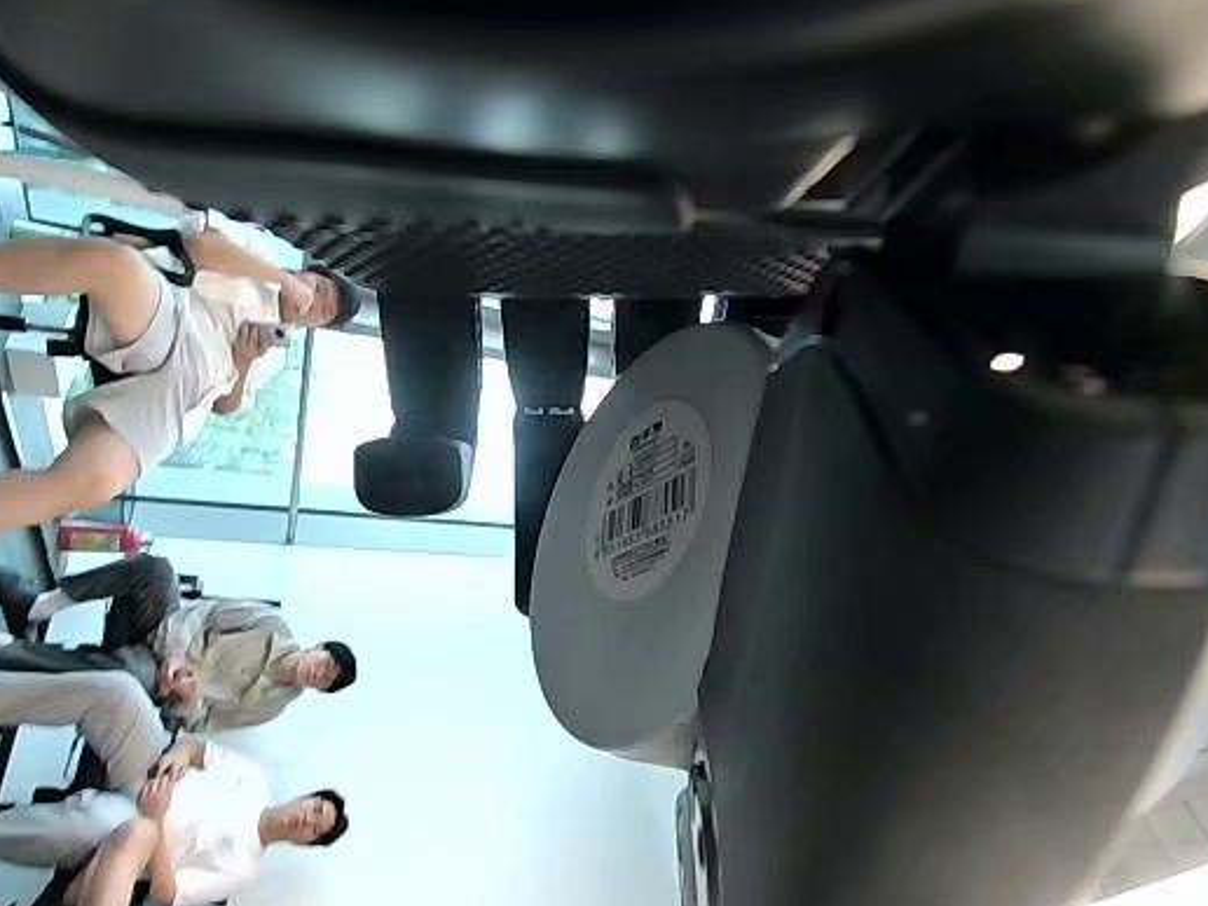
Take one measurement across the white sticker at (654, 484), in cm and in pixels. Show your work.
True size ≈ 2.9 cm
Edges: (612, 598), (684, 405)
Size in pixels = √((684 − 612)² + (598 − 405)²) = 206 px
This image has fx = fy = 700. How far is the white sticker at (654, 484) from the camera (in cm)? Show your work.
Depth = focal length × true size ÷ size in pixels = 700 × 2.9 ÷ 206 = 9.9 cm
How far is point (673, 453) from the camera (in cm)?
9.8
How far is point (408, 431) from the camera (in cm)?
13.8
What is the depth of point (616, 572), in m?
0.100
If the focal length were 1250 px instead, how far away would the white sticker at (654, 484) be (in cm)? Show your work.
Depth = focal length × true size ÷ size in pixels = 1250 × 2.9 ÷ 206 = 17.6 cm
